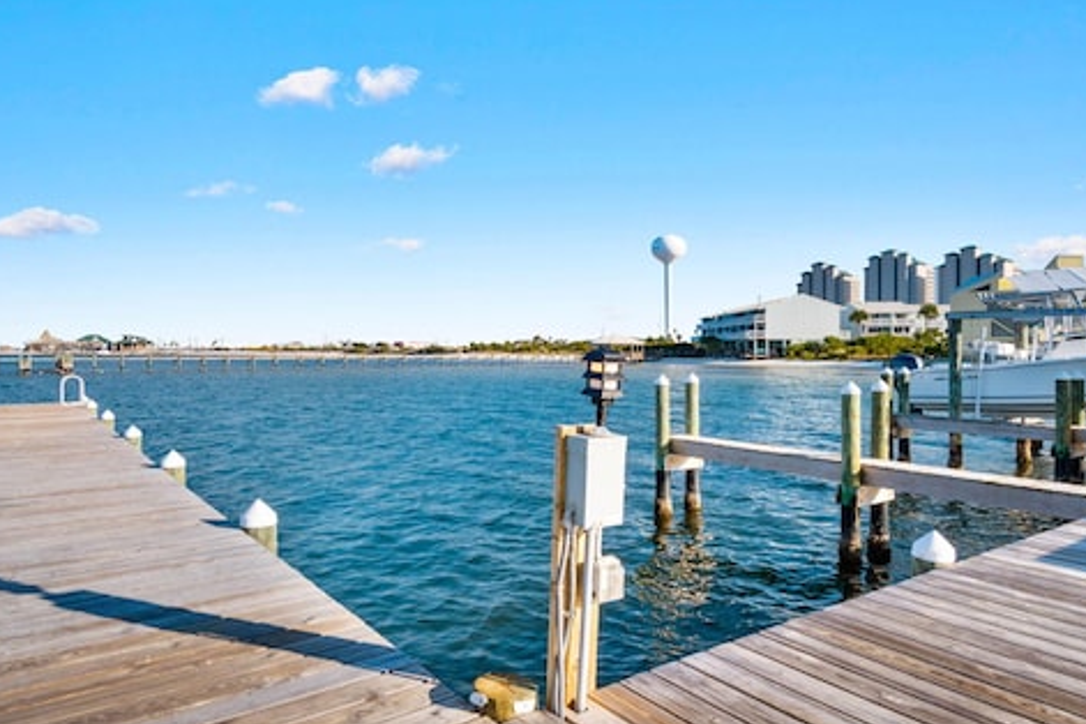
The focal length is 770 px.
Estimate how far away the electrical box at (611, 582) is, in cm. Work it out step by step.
Endpoints: (611, 554), (609, 603)
Actual size: about 26.6 cm
Apparent size = sqrt((611 - 609)^2 + (603 - 554)^2) = 49 px
Depth = focal length * actual size / apparent size = 770 * 26.6 / 49 = 418.0 cm
